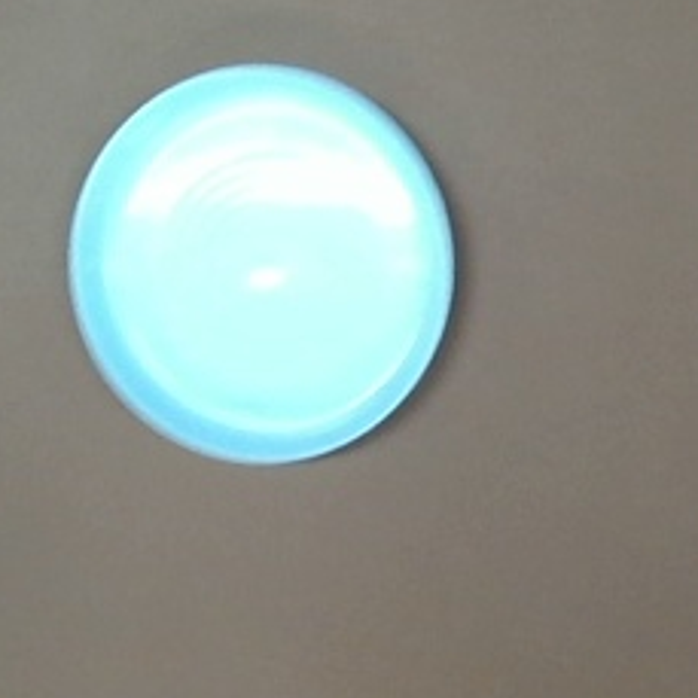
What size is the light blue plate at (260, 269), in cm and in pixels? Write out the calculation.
True size ≈ 18.8 cm
Edge pixels: (262, 65), (262, 461)
Apparent size = 461 - 65 = 396 px
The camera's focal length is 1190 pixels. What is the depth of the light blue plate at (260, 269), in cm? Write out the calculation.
Distance from the camera = focal length * true size / apparent size = 1190 * 18.8 / 396 = 56.5 cm
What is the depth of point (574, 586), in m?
0.600
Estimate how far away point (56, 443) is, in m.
0.611
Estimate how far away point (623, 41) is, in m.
0.548
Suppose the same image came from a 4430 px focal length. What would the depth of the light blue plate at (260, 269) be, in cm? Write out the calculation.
Distance from the camera = focal length * true size / apparent size = 4430 * 18.8 / 396 = 210.3 cm
